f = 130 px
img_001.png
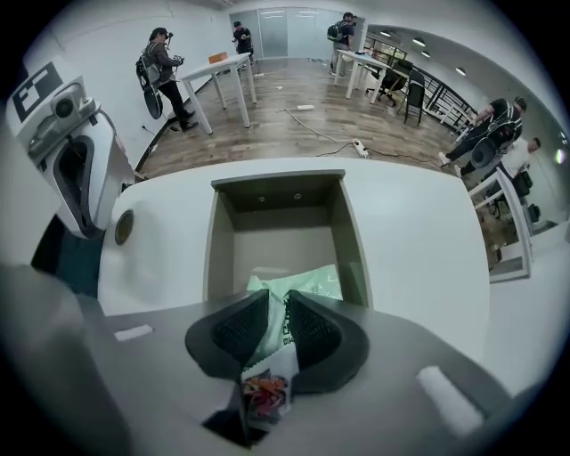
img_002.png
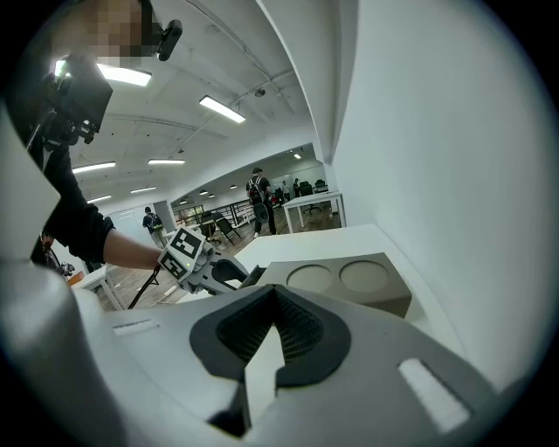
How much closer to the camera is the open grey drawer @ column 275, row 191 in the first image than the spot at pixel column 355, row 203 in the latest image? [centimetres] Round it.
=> 84
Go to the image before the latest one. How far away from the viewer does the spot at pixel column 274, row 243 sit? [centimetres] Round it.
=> 14
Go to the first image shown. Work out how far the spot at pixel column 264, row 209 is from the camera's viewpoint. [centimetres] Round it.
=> 15
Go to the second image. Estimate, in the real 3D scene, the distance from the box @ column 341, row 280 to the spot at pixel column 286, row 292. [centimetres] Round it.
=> 15
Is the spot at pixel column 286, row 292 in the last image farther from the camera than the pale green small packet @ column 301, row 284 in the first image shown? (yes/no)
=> No.
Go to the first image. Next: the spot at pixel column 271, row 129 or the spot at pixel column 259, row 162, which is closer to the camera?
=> spot at pixel column 259, row 162
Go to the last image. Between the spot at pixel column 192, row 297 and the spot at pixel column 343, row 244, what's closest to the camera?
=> spot at pixel column 192, row 297
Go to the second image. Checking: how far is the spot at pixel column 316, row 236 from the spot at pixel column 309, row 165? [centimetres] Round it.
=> 464
